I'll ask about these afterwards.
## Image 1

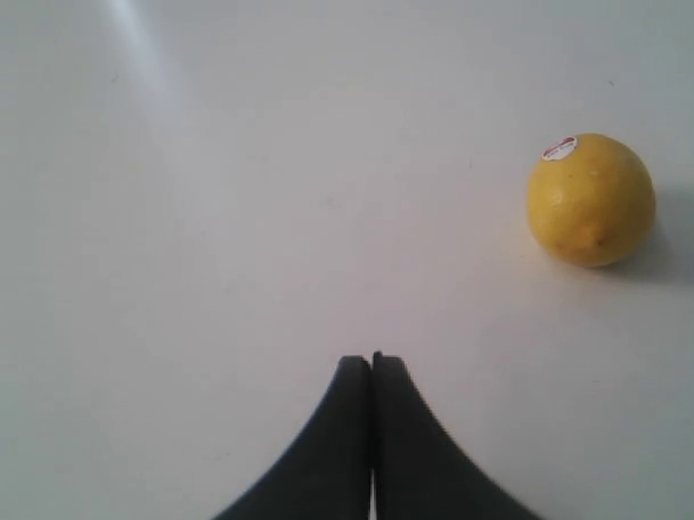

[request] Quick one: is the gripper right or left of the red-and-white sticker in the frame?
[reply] left
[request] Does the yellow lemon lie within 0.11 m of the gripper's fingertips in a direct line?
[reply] no
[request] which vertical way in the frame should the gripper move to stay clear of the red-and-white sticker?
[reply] down
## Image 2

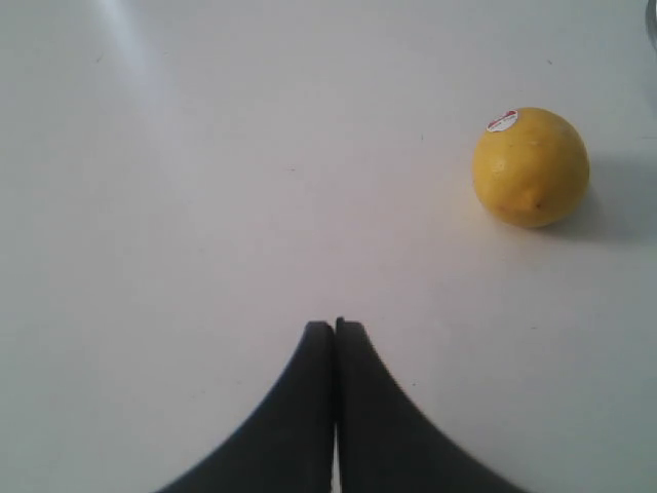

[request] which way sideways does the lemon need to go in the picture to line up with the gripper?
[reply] left
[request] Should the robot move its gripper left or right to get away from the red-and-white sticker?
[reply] left
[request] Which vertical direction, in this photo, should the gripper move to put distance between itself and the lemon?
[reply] down
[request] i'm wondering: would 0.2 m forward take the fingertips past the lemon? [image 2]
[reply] yes
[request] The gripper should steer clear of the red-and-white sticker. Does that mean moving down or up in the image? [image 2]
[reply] down
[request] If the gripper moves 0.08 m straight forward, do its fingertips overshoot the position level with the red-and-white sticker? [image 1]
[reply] no
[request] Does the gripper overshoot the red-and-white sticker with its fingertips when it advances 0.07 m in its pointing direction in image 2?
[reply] no
